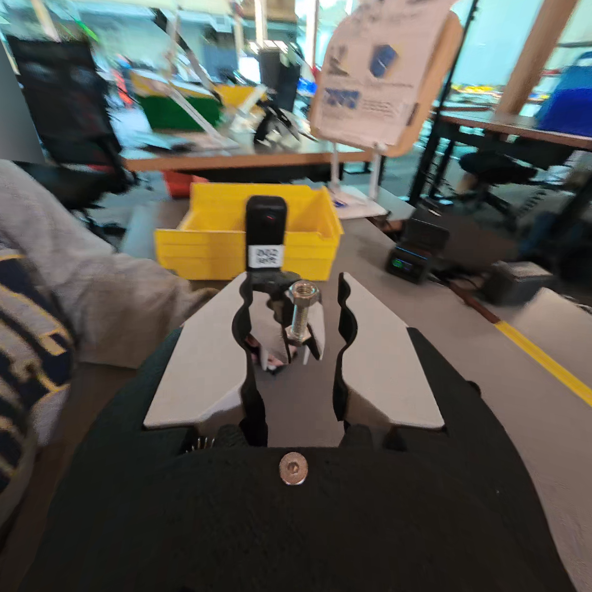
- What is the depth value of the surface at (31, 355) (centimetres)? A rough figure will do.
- approximately 24 cm
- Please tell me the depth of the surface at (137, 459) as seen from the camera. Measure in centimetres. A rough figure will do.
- approximately 6 cm
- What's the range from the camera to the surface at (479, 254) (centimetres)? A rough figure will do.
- approximately 50 cm
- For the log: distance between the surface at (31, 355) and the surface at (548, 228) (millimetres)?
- approximately 2268 mm
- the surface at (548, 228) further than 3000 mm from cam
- no
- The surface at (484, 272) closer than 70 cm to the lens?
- yes
